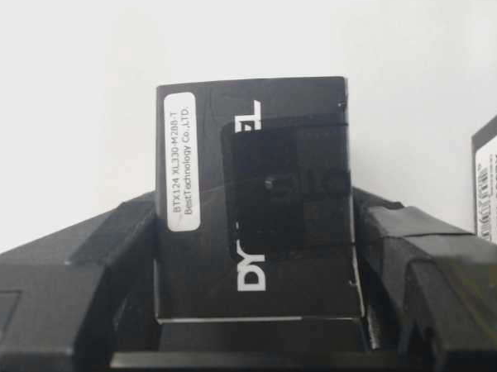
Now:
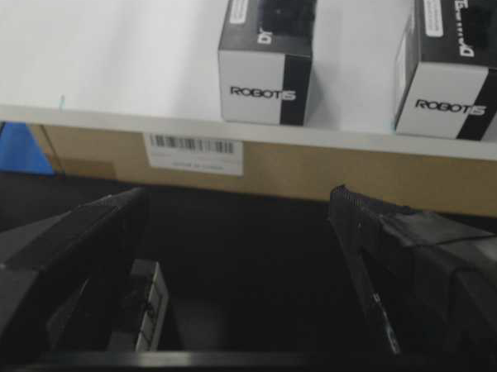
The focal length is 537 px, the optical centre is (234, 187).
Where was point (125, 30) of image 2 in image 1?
out of view
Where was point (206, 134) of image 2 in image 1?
hidden
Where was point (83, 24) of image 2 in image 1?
out of view
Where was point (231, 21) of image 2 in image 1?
[167, 223]
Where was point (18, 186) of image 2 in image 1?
out of view
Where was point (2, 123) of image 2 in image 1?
out of view
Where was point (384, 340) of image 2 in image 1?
on the gripper
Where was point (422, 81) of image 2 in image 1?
out of view
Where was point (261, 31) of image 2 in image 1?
[235, 252]
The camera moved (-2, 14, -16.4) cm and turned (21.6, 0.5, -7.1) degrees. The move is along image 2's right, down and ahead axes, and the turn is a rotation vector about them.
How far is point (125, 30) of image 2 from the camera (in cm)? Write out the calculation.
Match in image 1: out of view, so can't triangulate
Estimated depth ≈ 35.9 cm
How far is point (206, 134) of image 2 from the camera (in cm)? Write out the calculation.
Match in image 1: hidden, so can't triangulate
Estimated depth ≈ 32.5 cm
